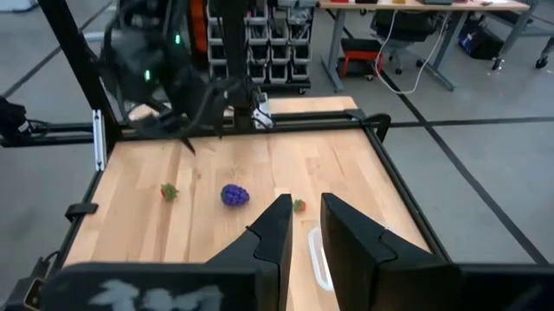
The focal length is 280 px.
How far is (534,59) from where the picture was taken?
3542mm

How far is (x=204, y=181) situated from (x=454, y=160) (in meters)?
2.056

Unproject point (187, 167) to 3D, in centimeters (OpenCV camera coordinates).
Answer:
(-23.4, 2.6, 71.9)

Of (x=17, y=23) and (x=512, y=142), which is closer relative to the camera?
(x=512, y=142)

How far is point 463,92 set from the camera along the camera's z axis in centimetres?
289.0

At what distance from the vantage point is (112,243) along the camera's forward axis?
557mm

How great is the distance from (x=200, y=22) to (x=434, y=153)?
2270mm

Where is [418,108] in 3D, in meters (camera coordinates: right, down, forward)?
(1.315, -0.458, 2.614)

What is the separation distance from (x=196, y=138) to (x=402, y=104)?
93.37 inches

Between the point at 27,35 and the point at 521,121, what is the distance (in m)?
5.438

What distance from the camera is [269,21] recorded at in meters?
2.240

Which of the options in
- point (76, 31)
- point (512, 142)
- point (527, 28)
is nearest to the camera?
point (76, 31)

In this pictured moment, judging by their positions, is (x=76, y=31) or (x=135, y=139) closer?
(x=76, y=31)

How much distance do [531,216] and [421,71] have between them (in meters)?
1.963

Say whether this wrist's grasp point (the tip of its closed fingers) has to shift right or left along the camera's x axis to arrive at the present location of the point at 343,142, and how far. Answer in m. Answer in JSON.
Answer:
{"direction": "right", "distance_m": 0.179}

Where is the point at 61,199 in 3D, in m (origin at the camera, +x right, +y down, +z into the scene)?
(-1.312, 0.260, 1.680)

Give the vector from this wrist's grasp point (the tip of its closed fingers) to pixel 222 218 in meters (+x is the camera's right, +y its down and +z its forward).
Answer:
(-0.134, 0.115, 0.504)

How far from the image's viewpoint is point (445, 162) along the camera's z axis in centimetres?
206.9

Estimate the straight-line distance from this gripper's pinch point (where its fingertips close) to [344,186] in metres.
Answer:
0.610

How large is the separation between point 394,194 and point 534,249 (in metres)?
1.516

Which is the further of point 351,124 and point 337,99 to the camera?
point 337,99

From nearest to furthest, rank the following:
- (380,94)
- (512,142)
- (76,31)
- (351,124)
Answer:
(76,31), (351,124), (512,142), (380,94)

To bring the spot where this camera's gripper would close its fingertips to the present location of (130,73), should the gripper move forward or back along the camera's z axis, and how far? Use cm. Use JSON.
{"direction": "forward", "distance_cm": 22.0}

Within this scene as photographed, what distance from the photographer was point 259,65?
236.3cm

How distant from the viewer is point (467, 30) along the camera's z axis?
144.43 inches

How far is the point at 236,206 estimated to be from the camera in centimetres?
63.8

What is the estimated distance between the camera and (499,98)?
9.271ft
